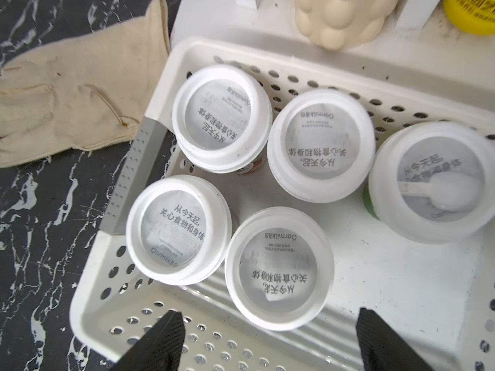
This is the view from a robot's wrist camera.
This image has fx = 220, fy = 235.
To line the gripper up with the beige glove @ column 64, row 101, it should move 242 millimeters to the left and 61 millimeters up.
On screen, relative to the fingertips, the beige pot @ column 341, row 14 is higher.
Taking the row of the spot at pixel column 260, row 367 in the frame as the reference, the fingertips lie above it.
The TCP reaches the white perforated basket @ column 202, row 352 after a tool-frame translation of 52 millimeters to the left, 86 millimeters down and 38 millimeters forward.
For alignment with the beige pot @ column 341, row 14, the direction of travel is right.
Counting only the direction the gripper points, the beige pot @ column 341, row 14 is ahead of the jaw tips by 153 millimeters.
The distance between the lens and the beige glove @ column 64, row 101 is 260 millimeters.
